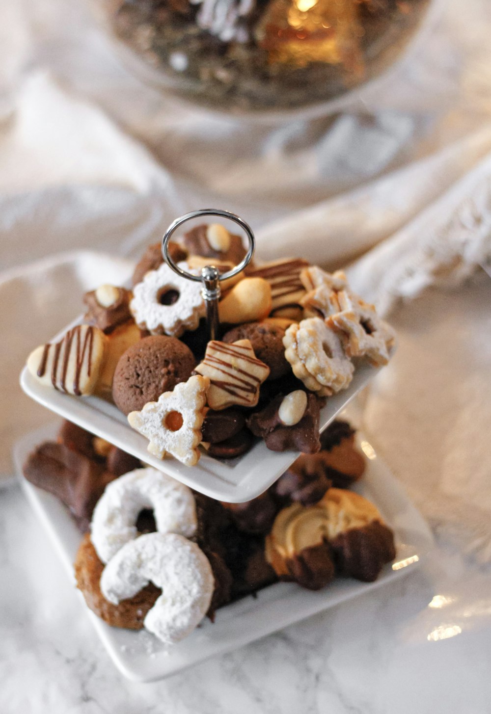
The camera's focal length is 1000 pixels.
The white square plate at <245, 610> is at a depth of 54 cm.
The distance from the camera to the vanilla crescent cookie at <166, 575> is 52 cm.
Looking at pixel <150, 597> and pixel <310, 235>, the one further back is pixel <310, 235>.
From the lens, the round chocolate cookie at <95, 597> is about 53 cm away.
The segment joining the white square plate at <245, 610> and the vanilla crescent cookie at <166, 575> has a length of 5 cm.
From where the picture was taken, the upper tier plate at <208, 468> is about 47 cm away.
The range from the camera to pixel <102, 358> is 50 cm.
